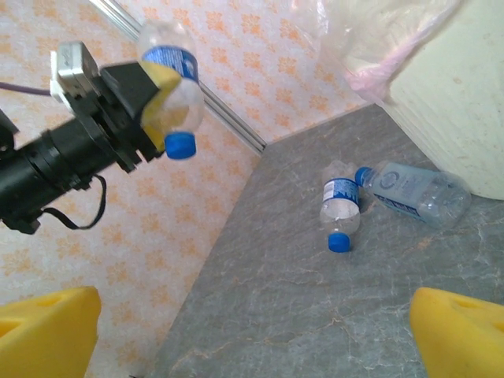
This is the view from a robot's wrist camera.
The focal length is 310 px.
From the end effector's own viewpoint, up or down to point at the small bottle at <165, 43>? Tell me briefly. Up, as the camera sees it.
so is the small bottle at <165, 43> left of the tool tip or what yes
How far forward of the tool tip is the small bottle at <165, 43>, along the tool axis? Roughly is fine. Tell me briefly. 0.27m or so.
